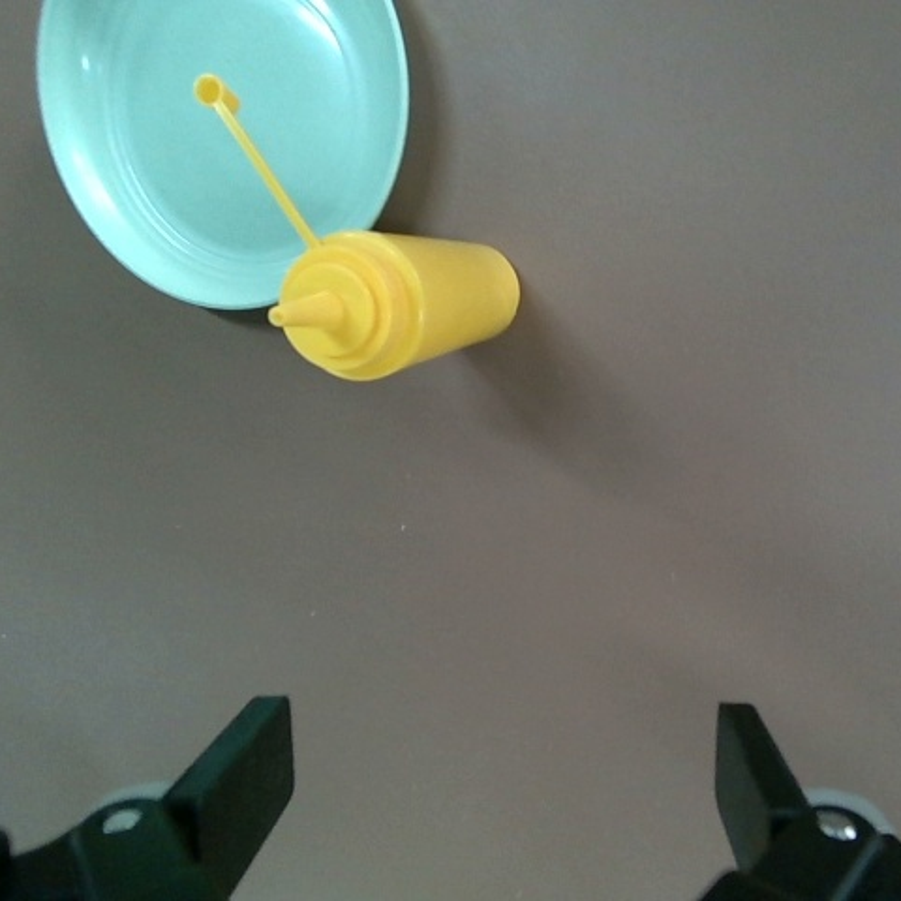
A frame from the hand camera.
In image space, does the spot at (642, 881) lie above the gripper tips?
Nope.
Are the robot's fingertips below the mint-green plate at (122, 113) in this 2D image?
Yep.
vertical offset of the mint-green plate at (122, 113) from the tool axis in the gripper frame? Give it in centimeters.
Shift 21.1cm up.
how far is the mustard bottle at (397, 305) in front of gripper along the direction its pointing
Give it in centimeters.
7.0cm forward.
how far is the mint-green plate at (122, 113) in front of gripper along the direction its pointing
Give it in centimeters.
23.9cm forward.
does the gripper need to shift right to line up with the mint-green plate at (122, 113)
nope
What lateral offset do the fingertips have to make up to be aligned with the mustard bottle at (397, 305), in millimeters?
Maybe 38mm to the left.
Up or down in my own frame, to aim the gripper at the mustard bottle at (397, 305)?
Go up.
